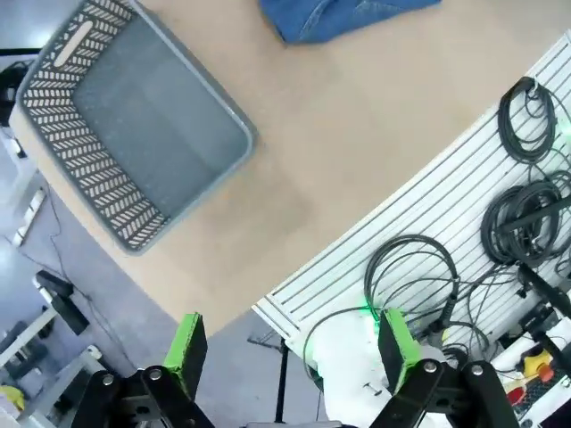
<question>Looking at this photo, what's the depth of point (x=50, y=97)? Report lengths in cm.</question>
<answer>Close to 38.4 centimetres.</answer>
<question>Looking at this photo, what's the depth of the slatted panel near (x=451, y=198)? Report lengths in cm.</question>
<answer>Close to 59.6 centimetres.</answer>
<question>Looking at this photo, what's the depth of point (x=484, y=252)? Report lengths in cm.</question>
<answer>Close to 62.6 centimetres.</answer>
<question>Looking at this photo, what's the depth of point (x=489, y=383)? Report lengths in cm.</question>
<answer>Close to 7.9 centimetres.</answer>
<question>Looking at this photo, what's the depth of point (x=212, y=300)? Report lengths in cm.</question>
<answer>Close to 53.7 centimetres.</answer>
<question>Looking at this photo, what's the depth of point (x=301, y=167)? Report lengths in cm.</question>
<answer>Close to 45.8 centimetres.</answer>
